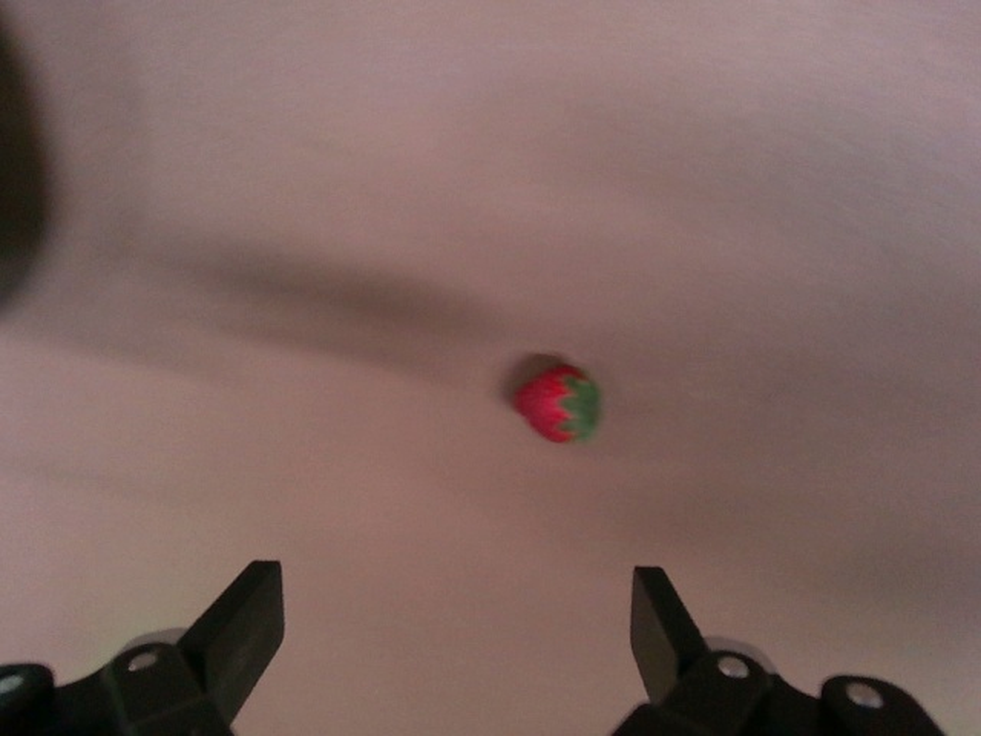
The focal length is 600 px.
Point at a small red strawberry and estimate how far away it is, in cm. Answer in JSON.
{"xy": [557, 402], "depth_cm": 22.5}
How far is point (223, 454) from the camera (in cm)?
27.5
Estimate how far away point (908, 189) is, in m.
0.210
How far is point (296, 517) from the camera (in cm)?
29.5
